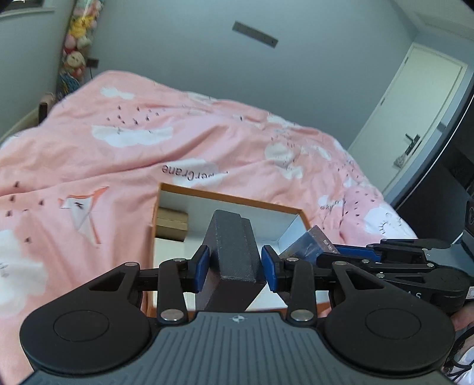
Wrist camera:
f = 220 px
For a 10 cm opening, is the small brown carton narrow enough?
Yes
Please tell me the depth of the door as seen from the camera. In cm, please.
165.3
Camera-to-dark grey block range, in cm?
14.7
